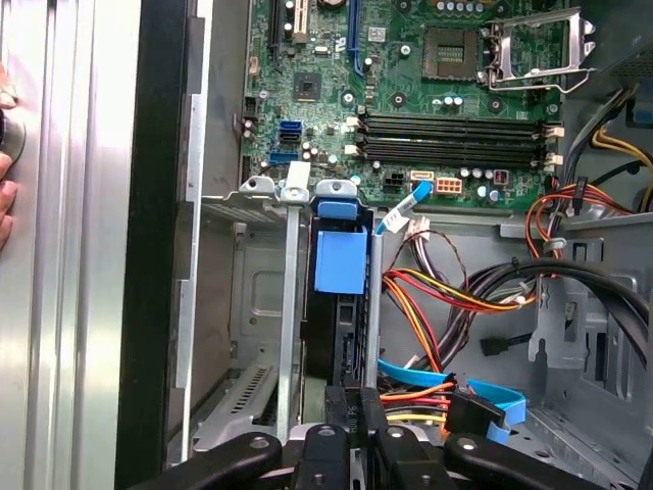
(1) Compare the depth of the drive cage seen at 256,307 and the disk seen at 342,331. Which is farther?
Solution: drive cage
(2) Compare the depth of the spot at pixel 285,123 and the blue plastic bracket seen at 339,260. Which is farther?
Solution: spot at pixel 285,123
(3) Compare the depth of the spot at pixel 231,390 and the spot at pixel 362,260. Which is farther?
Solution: spot at pixel 231,390
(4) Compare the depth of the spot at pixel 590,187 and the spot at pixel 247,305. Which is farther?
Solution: spot at pixel 247,305
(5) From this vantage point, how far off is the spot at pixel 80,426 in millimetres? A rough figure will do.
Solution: 340
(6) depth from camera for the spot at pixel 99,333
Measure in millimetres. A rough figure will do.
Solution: 340
